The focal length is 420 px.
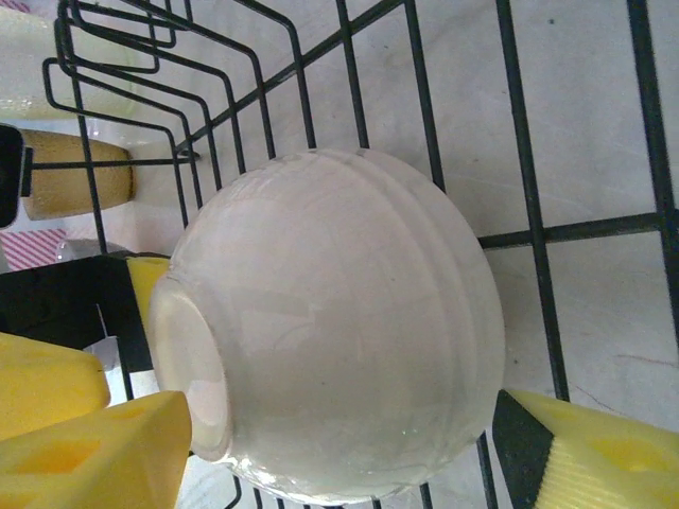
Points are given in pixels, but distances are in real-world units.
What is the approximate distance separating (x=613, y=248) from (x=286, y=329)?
0.09m

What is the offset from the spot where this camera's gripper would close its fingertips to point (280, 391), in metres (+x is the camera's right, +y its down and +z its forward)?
(-0.013, -0.006, -0.003)

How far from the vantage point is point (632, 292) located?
11.0 centimetres

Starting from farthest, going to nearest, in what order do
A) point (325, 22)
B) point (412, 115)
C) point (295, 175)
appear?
1. point (325, 22)
2. point (412, 115)
3. point (295, 175)

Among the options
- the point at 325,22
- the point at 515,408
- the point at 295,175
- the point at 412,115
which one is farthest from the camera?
the point at 325,22

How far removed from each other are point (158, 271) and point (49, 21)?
9.62 inches

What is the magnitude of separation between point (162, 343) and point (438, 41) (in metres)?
0.13

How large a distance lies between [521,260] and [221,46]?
0.679ft

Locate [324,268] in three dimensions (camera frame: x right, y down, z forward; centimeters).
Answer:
(-0.2, 0.3, 9.0)

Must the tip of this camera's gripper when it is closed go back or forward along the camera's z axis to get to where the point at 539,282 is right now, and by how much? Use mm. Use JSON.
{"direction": "forward", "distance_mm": 33}

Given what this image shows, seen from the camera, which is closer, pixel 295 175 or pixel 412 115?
pixel 295 175

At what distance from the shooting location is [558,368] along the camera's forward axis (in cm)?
12.5

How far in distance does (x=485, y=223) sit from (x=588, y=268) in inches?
1.32

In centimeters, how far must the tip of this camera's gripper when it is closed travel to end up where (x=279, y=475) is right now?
2.1

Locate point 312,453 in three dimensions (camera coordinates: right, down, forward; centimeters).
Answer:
(-0.5, 4.4, 9.2)

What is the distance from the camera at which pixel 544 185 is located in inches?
4.84

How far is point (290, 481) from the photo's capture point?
0.10 meters

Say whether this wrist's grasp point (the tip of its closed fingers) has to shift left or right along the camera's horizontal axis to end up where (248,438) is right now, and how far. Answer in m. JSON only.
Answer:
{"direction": "left", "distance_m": 0.021}

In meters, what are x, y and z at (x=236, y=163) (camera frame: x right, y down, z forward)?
(-0.058, -0.055, 0.247)

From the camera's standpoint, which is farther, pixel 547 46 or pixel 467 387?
pixel 547 46

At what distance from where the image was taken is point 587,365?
0.398 ft

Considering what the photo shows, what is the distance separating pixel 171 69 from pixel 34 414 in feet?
0.86

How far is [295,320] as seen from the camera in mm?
89

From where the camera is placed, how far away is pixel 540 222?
0.12 meters

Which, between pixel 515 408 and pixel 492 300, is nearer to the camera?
pixel 515 408

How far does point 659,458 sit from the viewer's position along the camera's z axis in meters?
0.07

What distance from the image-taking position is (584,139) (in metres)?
0.11
